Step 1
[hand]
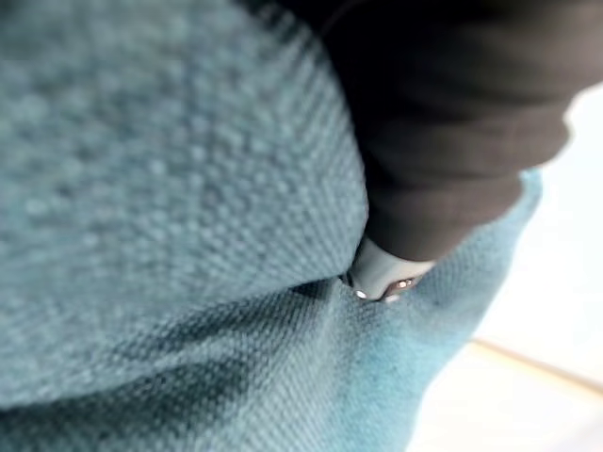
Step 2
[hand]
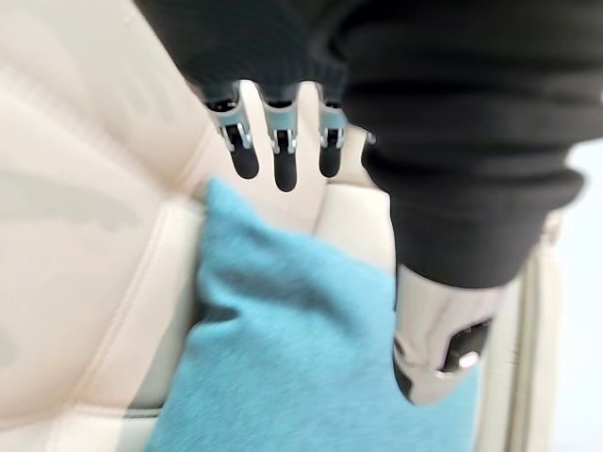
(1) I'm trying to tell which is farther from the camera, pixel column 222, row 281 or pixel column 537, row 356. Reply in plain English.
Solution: Pixel column 537, row 356, I'd say.
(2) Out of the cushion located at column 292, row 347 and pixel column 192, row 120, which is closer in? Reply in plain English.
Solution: Closer: the cushion located at column 292, row 347
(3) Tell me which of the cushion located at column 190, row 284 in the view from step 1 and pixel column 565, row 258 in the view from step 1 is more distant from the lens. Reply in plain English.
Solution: The farther one is pixel column 565, row 258 in the view from step 1.
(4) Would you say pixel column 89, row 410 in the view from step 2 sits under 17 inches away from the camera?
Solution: yes
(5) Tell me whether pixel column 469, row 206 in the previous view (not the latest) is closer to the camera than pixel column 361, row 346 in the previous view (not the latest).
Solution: yes
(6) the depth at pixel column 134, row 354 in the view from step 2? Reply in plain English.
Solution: That's 10 inches.
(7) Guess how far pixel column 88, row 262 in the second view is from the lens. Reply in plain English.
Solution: 8 inches or so.
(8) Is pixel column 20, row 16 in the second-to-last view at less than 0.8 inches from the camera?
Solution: no
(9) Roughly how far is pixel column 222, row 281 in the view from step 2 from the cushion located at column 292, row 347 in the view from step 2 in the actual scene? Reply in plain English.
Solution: It comes to 3 inches.
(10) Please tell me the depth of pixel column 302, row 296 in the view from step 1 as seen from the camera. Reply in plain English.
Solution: It's about 3 inches away.
